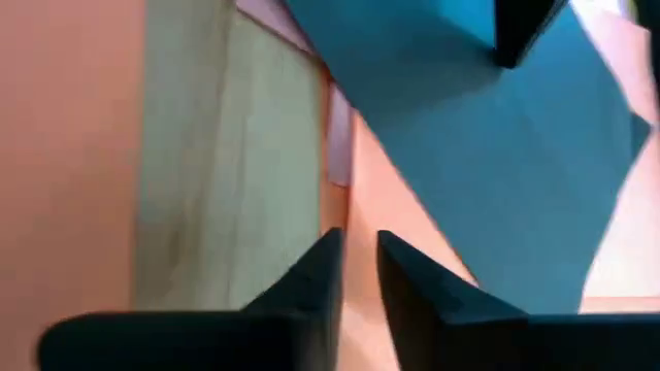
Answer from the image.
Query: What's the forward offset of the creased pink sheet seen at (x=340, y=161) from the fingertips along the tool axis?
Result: 1.5 inches or so.
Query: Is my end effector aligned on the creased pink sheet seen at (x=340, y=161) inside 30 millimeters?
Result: Yes.
